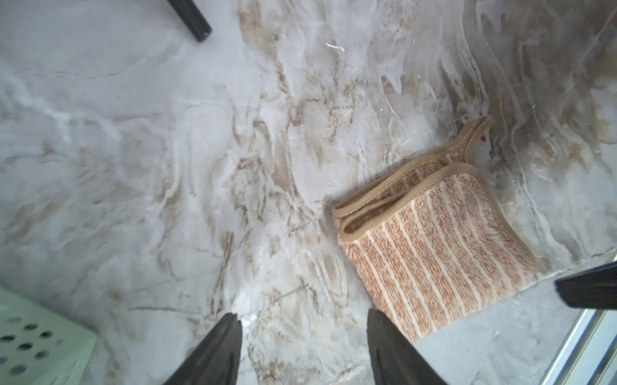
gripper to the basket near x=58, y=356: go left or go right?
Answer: Left
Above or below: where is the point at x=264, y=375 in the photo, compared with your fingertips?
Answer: Below
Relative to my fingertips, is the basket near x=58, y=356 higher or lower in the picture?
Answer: Lower
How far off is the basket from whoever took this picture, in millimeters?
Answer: 180mm
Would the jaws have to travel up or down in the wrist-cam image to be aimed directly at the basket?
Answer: Down
